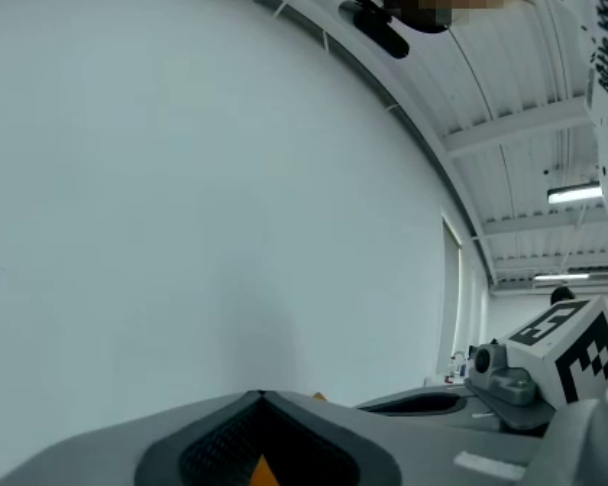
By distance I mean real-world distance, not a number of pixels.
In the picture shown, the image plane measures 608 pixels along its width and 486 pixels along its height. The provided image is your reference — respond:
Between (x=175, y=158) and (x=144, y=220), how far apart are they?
0.634 feet

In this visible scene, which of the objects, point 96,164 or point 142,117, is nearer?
point 96,164

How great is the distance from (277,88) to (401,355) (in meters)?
1.41

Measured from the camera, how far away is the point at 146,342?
0.37 meters

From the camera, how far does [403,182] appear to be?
1.43m

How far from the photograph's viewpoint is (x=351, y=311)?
2.744 ft

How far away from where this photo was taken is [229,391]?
1.505ft

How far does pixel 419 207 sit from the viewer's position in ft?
5.05

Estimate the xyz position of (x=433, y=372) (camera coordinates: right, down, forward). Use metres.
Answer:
(1.047, 0.936, 1.426)

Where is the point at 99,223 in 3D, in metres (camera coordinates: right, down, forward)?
(-0.436, -0.065, 0.356)

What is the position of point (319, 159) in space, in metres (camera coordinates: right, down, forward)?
(0.066, -0.335, 0.890)

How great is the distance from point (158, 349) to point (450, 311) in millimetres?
3038

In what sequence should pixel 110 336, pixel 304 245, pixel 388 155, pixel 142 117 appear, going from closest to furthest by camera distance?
pixel 110 336
pixel 142 117
pixel 304 245
pixel 388 155

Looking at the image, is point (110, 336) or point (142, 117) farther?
point (142, 117)

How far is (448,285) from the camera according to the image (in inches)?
94.26

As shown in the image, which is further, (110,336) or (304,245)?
(304,245)

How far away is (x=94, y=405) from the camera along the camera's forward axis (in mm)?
246

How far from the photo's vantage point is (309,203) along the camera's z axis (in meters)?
0.79

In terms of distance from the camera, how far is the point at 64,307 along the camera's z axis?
0.880 ft

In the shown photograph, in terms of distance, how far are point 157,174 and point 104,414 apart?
0.59m

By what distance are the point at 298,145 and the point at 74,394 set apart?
3.316ft

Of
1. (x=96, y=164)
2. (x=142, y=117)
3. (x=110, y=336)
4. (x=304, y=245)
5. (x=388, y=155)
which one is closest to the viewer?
(x=110, y=336)

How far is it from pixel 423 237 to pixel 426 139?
0.89 metres
